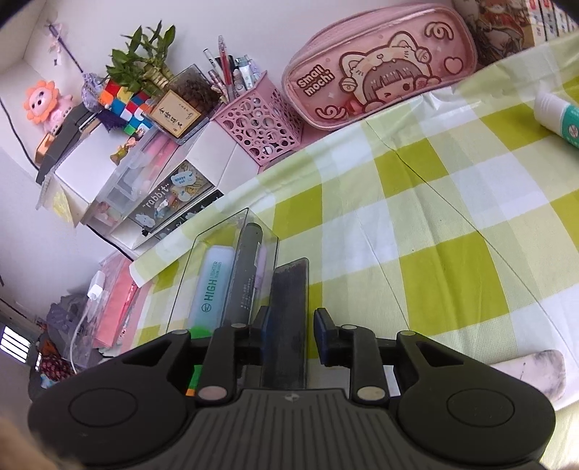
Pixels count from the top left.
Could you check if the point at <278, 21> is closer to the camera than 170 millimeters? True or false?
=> false
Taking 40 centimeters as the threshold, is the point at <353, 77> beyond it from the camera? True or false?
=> false
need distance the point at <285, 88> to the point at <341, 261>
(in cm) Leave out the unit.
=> 19.8
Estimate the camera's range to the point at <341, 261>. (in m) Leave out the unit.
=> 0.188
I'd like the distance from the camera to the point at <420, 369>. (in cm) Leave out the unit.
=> 6.4
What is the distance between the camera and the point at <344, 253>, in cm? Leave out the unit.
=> 19.0
